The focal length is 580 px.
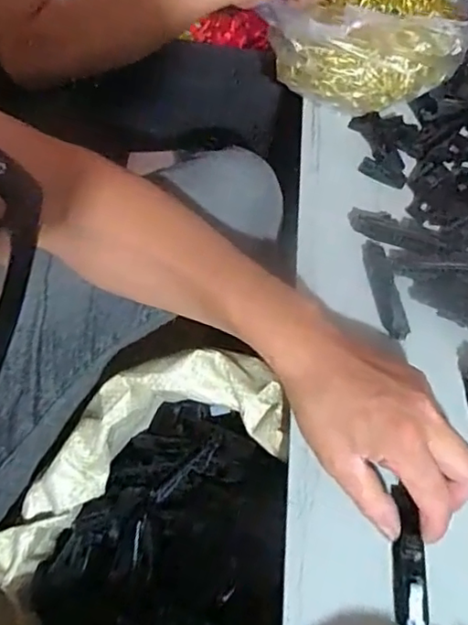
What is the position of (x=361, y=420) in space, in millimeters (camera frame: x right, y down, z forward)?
(79, 64, 370)

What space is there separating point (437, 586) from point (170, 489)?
0.832 ft

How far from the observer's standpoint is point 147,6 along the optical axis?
0.500m

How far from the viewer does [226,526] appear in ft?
1.861

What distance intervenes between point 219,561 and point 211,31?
68.8 centimetres

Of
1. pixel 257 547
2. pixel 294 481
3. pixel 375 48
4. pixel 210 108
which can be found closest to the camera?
pixel 294 481

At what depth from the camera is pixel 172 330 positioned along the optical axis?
1.983ft

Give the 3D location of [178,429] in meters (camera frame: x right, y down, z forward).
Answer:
(-0.054, 0.112, 0.614)

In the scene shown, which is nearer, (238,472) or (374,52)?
(374,52)

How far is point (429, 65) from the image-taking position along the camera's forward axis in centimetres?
49.0

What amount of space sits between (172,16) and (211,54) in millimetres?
210

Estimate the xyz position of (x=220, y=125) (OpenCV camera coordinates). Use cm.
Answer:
(-1.7, -23.8, 70.7)

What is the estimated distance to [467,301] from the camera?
1.485ft

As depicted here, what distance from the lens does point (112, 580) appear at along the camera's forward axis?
1.853ft

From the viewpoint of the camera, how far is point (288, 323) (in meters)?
0.393

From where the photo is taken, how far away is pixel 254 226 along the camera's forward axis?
1.725 ft

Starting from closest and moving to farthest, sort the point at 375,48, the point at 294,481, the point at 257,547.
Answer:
the point at 294,481, the point at 375,48, the point at 257,547

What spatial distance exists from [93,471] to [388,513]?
0.262 meters

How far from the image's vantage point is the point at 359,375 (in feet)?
1.239

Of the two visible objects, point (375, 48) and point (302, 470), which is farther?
point (375, 48)

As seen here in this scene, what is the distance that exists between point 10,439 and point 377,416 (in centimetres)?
33.5

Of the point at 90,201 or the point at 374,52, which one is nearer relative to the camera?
the point at 90,201

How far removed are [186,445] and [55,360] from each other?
6.05 inches
